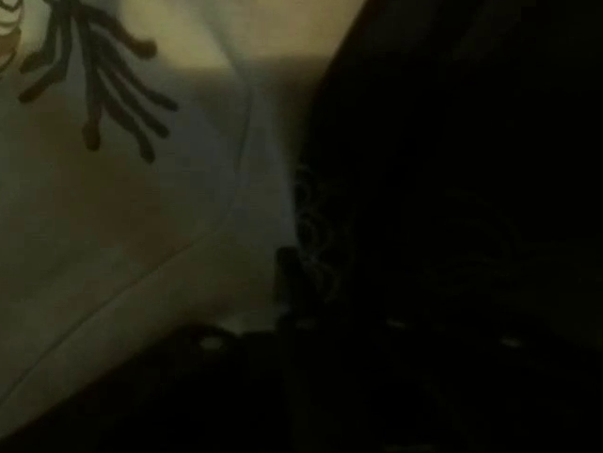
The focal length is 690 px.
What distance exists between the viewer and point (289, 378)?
10.3cm

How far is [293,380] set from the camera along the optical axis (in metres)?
0.102

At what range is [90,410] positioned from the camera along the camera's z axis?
0.098m

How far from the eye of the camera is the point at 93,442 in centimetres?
9.1

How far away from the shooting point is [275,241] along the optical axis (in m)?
0.145
